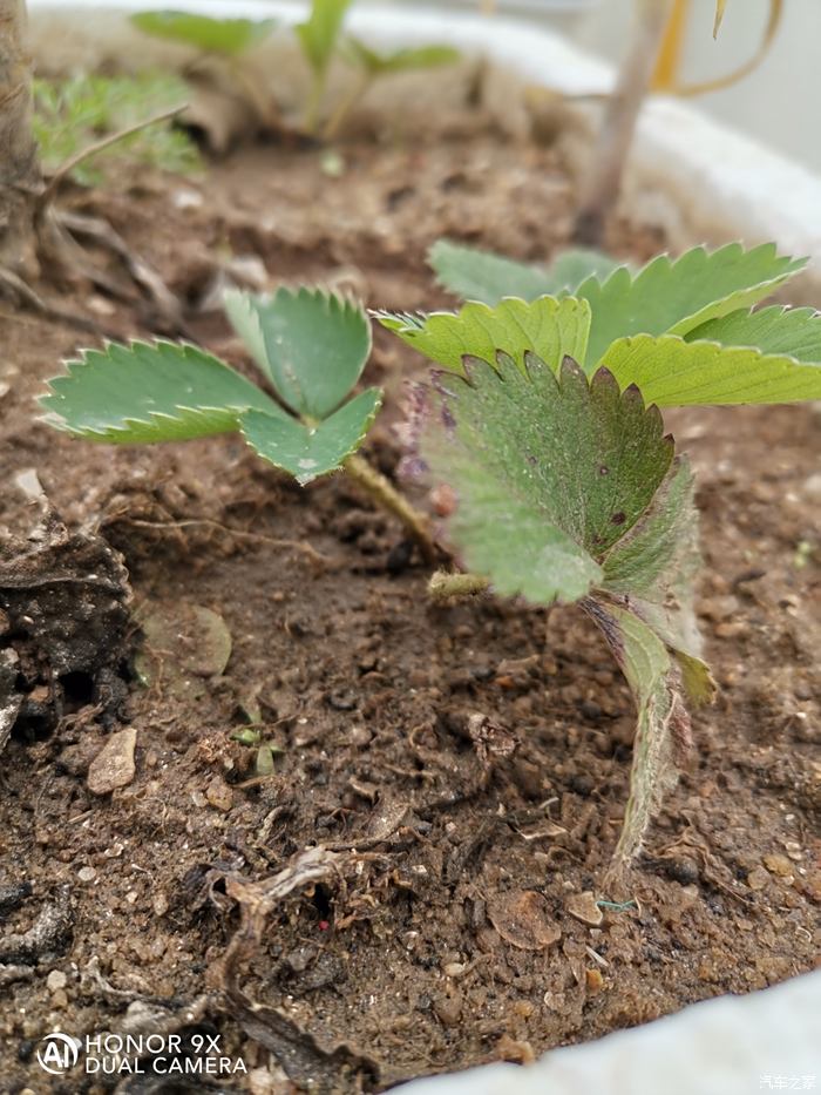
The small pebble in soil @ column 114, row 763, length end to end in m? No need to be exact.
0.01 m
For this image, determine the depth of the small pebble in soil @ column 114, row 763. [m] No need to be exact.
0.22 m
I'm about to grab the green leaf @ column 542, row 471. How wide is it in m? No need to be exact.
0.04 m
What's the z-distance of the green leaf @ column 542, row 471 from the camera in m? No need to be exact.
0.21 m
